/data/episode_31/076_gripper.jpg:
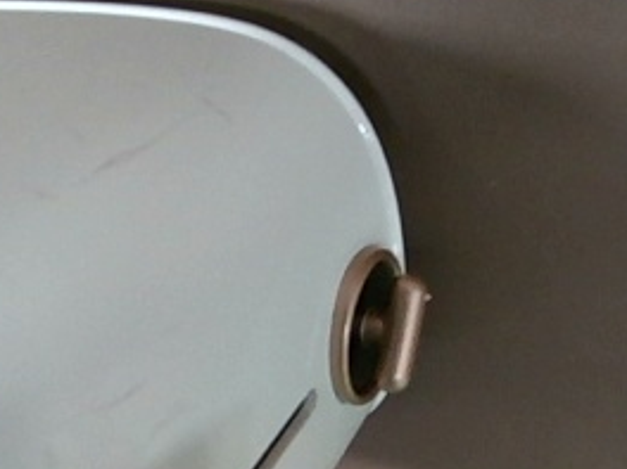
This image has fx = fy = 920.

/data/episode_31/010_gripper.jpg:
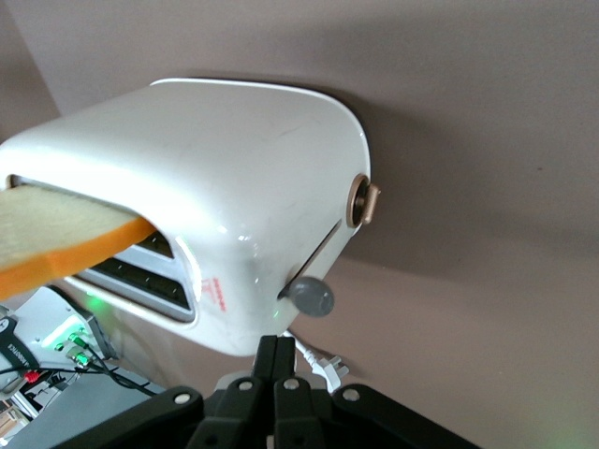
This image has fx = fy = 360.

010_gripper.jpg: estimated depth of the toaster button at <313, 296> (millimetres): 179
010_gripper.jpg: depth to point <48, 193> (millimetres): 211
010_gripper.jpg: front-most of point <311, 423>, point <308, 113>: point <311, 423>
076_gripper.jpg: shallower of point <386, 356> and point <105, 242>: point <105, 242>
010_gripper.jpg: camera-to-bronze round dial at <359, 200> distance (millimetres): 259
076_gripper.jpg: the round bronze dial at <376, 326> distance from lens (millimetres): 225
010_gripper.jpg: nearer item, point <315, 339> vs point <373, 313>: point <373, 313>
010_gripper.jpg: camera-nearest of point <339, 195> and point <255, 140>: point <255, 140>
